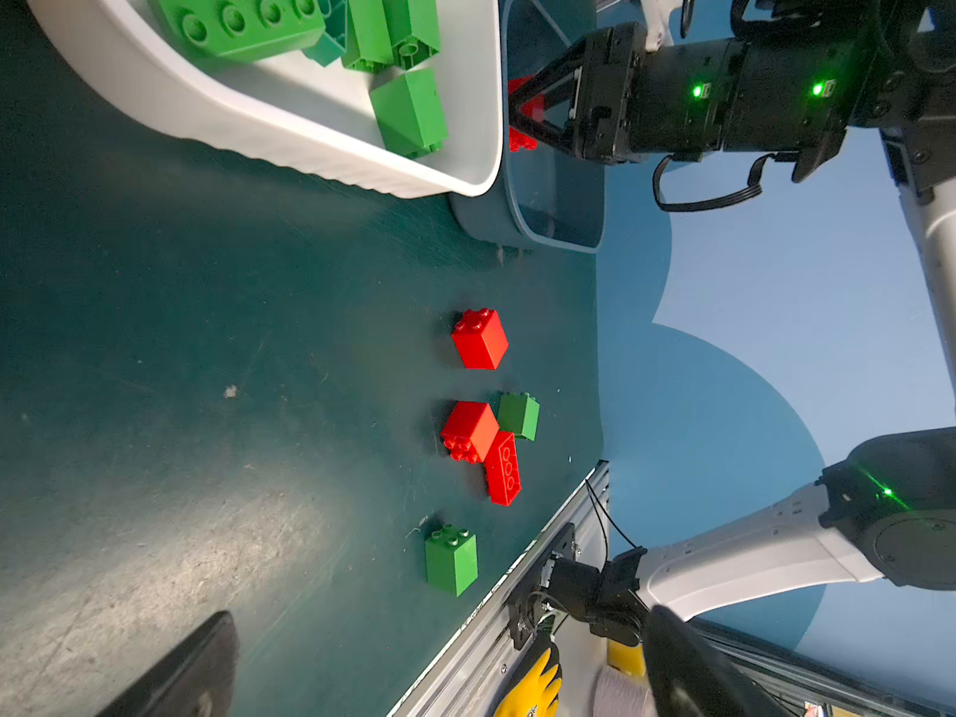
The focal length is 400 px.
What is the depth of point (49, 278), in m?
0.150
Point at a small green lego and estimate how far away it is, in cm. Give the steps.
Pixel: (449, 546)
Edges: (426, 561), (477, 559)
Apparent size = √((477 - 426)² + (561 - 559)²) = 51 px
Physical size ≈ 4.3 cm
Depth = focal length × physical size / apparent size = 400 × 4.3 / 51 = 33.7 cm
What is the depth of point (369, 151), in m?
0.184
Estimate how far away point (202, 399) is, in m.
0.195
